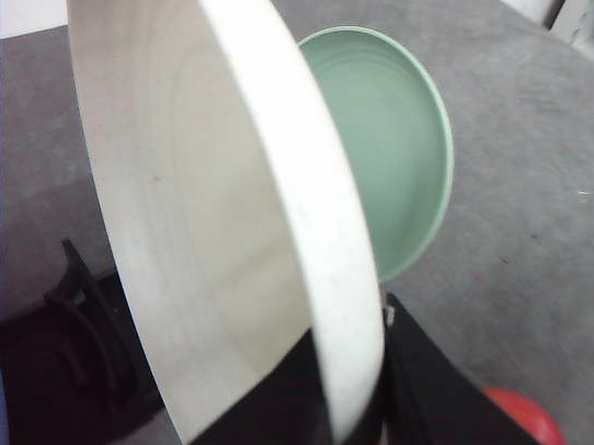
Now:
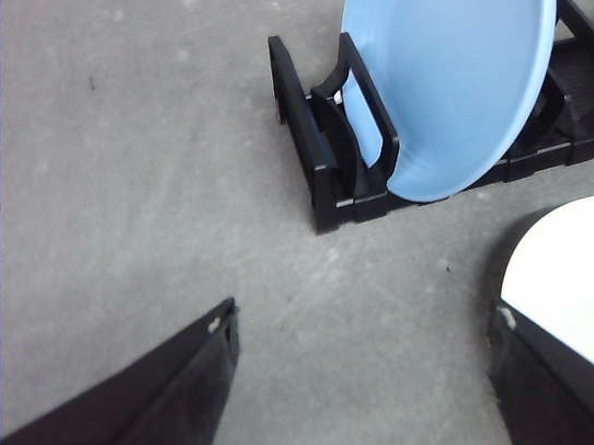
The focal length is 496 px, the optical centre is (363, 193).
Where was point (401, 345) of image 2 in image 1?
out of view
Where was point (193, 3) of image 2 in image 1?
out of view
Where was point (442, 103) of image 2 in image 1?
out of view
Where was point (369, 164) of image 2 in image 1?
out of view
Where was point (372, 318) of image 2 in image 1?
out of view
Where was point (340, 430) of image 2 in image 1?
out of view
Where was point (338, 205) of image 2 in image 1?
out of view
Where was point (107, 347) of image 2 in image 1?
out of view
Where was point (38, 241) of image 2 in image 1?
out of view
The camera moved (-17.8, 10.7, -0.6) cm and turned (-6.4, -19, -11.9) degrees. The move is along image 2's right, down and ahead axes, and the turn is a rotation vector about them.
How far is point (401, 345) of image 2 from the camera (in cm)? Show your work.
In image 1: out of view, so can't triangulate
Estimated depth ~ 31.5 cm
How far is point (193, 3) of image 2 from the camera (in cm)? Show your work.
In image 1: out of view, so can't triangulate
Estimated depth ~ 48.3 cm
